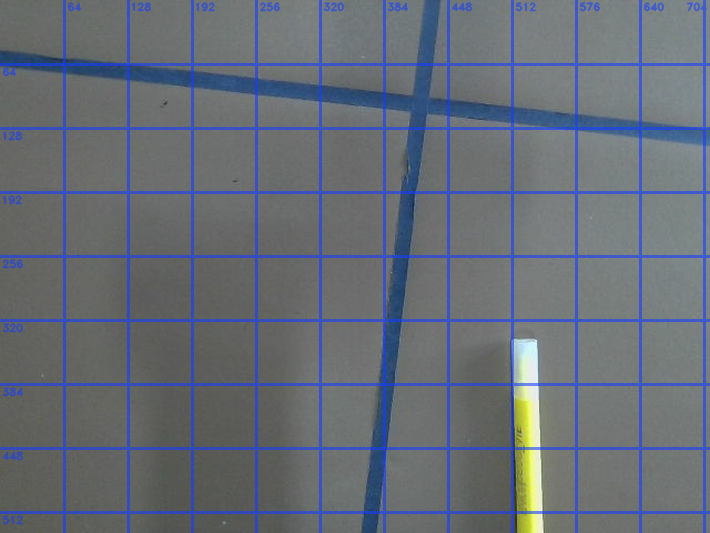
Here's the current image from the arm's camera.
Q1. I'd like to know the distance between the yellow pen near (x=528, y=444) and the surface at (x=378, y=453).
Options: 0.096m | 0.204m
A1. 0.096m

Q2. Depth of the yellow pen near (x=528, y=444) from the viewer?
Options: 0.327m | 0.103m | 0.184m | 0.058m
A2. 0.327m

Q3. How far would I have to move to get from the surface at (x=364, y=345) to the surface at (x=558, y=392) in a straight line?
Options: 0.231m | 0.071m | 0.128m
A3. 0.128m

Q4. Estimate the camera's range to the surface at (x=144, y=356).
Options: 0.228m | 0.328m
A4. 0.328m

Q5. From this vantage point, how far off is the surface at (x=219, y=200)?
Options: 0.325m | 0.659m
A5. 0.325m

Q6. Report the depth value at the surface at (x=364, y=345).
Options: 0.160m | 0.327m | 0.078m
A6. 0.327m

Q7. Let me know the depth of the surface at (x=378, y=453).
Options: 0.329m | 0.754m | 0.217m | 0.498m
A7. 0.329m

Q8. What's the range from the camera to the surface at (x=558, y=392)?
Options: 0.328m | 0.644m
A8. 0.328m

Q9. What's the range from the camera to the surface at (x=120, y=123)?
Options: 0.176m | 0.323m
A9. 0.323m

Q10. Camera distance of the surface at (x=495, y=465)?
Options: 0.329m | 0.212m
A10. 0.329m

